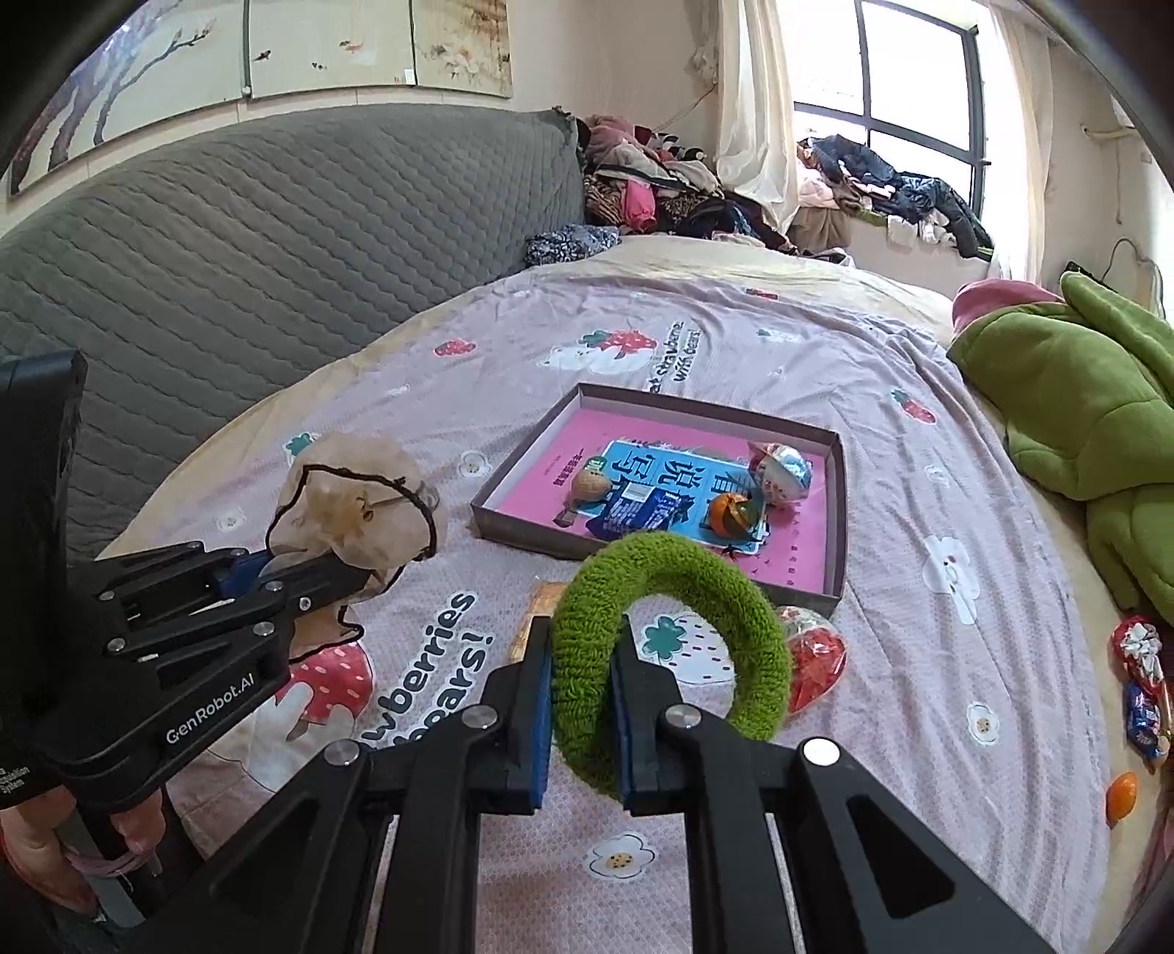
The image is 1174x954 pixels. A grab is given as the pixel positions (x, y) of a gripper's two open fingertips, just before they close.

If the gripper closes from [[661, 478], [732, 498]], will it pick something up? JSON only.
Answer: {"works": false, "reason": "misses"}

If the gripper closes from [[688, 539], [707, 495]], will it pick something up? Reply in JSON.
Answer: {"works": false, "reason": "slips"}

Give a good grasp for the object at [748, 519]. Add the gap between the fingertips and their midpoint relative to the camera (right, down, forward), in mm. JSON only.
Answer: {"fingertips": [[694, 517], [768, 532]], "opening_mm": 63, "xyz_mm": [121, 10, 354]}

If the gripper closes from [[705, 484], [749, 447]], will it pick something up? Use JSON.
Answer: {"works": false, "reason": "slips"}

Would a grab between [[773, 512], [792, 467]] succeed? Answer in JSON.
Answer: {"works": true}

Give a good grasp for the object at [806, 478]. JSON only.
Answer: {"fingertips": [[730, 473], [822, 492]]}

